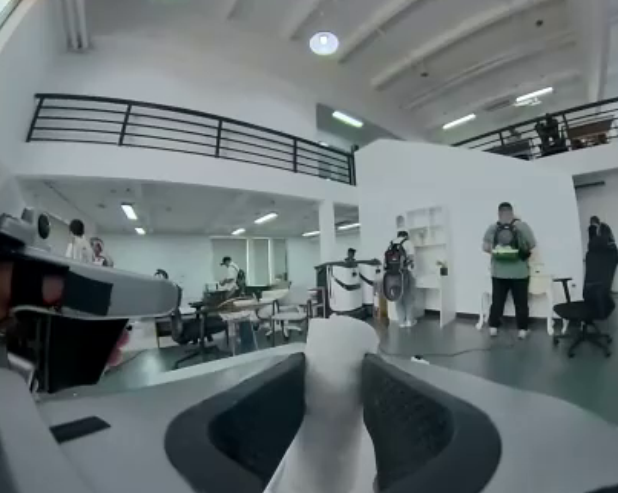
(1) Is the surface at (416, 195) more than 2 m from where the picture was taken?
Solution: Yep.
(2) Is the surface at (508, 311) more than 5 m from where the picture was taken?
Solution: Nope.
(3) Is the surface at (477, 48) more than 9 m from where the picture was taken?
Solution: Nope.
